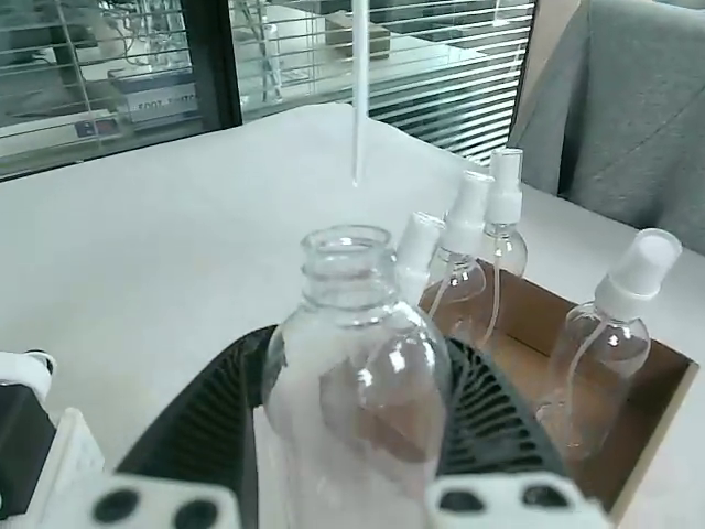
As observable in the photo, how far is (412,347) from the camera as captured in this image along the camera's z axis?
0.11m

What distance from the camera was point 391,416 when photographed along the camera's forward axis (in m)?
0.11

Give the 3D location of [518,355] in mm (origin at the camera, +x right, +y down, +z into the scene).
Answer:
(124, 72, 396)

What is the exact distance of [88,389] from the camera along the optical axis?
1.187ft

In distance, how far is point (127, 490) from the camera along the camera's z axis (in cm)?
7.4

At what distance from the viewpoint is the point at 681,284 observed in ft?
1.60

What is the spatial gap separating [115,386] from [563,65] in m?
0.54

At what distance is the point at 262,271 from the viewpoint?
0.48m

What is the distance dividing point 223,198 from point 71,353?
0.816 ft

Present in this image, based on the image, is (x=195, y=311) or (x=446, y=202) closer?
(x=195, y=311)

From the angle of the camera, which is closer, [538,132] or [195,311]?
[195,311]

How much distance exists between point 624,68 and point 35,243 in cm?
61.5

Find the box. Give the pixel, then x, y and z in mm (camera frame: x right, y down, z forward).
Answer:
(650, 408), at (200, 100, 347)

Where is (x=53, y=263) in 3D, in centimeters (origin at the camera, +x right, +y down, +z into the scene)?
(-29.3, -0.1, 47.2)

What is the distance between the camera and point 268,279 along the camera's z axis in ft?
1.54

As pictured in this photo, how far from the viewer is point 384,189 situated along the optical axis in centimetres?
63.0

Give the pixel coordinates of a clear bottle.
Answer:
[355, 364]

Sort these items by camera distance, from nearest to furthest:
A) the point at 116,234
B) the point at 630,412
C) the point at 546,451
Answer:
the point at 546,451 → the point at 630,412 → the point at 116,234
